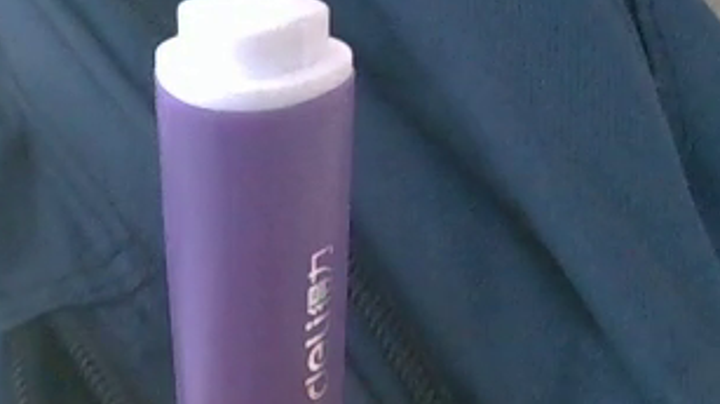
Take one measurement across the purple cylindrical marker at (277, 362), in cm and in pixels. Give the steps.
Real size ≈ 1.4 cm
Opposite edges: (174, 362), (343, 362)
Size in pixels = 343 − 174 = 169 px
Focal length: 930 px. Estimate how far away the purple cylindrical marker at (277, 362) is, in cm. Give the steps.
Depth = focal length × real size / size in pixels = 930 × 1.4 / 169 = 7.7 cm
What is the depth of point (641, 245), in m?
0.143
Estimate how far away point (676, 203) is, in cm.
14.4
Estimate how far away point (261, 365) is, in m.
0.075
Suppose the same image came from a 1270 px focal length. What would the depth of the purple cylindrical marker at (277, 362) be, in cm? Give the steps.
Depth = focal length × real size / size in pixels = 1270 × 1.4 / 169 = 10.5 cm
